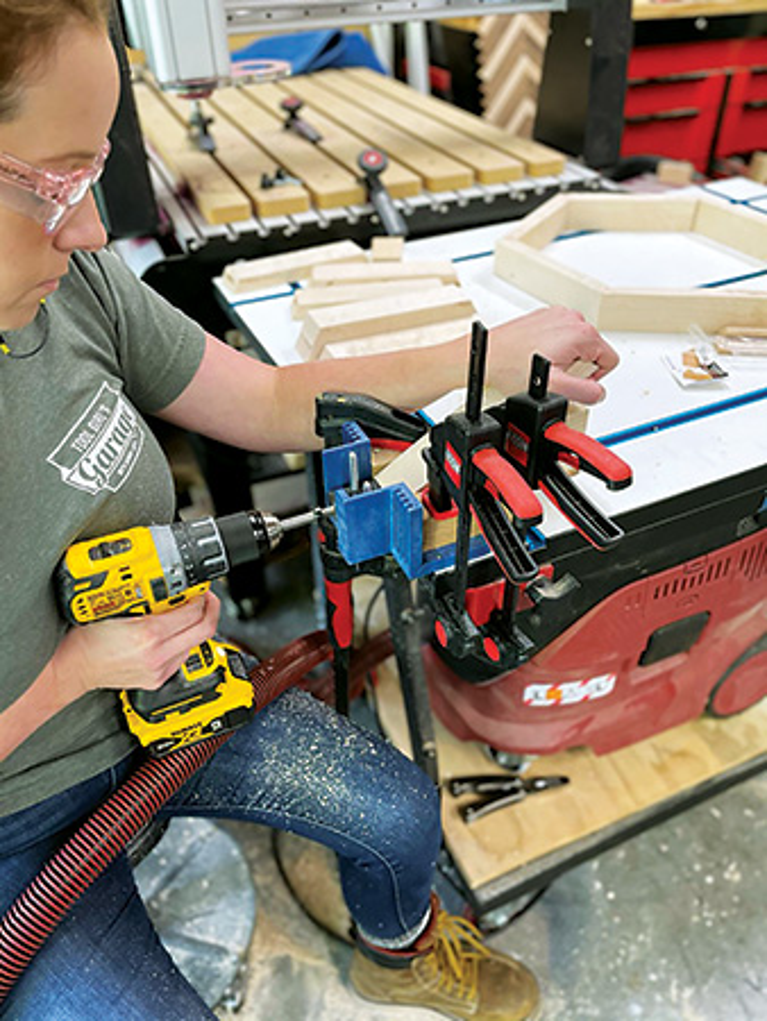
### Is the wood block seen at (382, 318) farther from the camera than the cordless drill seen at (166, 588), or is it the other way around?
the wood block

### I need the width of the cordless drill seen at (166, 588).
about 19 cm

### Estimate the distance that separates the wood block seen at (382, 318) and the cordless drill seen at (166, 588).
about 43 cm

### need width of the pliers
about 4 cm

